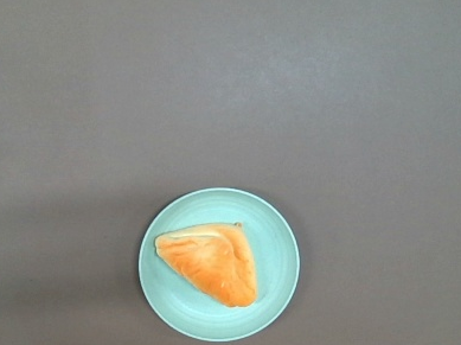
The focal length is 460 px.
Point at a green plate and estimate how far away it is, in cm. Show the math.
Location: (185, 307)
Edges: (139, 264), (299, 264)
Span in pixels = 299 - 139 = 160 px
Actual span ≈ 20.3 cm
Distance = focal length × actual span / span in pixels = 460 × 20.3 / 160 = 58.4 cm
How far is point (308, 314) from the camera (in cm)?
61.0
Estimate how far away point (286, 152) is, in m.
0.559
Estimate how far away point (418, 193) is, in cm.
57.1
